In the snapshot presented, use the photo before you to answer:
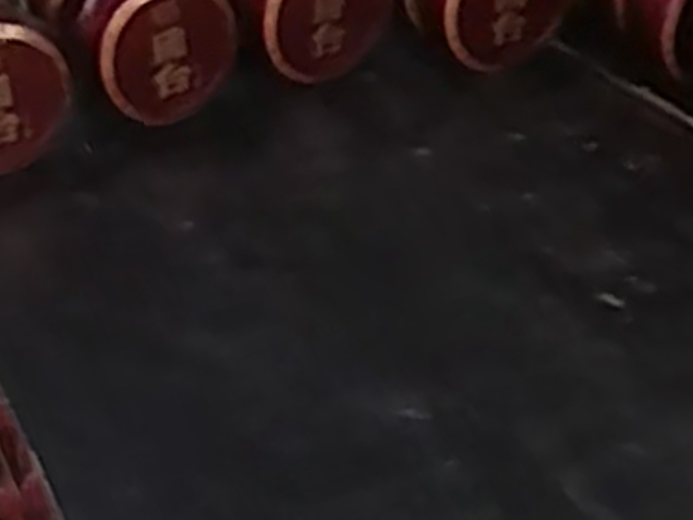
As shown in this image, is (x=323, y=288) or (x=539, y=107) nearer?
(x=323, y=288)

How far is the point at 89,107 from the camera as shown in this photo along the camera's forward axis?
1.01m

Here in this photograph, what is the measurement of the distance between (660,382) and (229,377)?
270 millimetres

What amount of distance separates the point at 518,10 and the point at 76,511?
641 mm

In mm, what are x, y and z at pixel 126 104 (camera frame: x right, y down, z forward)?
(-190, -134, 1023)

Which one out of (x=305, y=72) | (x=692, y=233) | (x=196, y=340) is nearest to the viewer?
(x=196, y=340)

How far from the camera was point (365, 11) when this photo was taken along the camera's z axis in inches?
42.76

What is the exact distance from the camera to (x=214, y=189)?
3.147 ft

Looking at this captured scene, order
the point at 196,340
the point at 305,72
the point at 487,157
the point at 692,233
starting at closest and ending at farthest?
the point at 196,340 → the point at 692,233 → the point at 487,157 → the point at 305,72

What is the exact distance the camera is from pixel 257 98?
3.556 ft

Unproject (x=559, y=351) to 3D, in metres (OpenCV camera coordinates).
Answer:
(0.135, 0.058, 0.764)

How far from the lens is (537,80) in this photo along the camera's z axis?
43.57 inches

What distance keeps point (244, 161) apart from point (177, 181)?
59mm

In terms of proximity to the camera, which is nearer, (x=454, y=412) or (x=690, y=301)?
(x=454, y=412)

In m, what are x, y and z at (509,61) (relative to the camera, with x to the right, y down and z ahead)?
(0.148, -0.180, 1.120)

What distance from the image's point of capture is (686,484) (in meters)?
0.68

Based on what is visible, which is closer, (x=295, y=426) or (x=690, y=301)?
(x=295, y=426)

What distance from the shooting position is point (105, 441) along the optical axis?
0.73 meters

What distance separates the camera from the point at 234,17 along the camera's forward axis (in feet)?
3.42

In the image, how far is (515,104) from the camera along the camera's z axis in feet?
3.53

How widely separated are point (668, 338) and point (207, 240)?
0.33m

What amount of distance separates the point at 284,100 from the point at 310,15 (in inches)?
3.08

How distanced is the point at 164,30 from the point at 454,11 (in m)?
0.26
